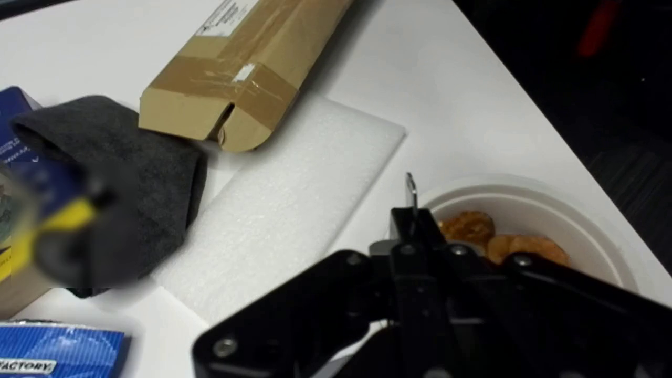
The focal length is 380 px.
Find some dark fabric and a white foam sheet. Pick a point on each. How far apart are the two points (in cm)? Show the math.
Dark fabric: at (145, 164), depth ≈ 33.6 cm
White foam sheet: at (271, 221), depth ≈ 32.7 cm
Difference in the image plane ≈ 12.2 cm
Depth difference = 33.6 - 32.7 = 0.9 cm
Straight-line distance = sqrt(difference in the image plane^2 + depth difference^2) = sqrt(12.2^2 + 0.9^2) = 12.2 cm
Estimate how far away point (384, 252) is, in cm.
13.7
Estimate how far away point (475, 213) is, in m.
0.27
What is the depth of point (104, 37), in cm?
52.9
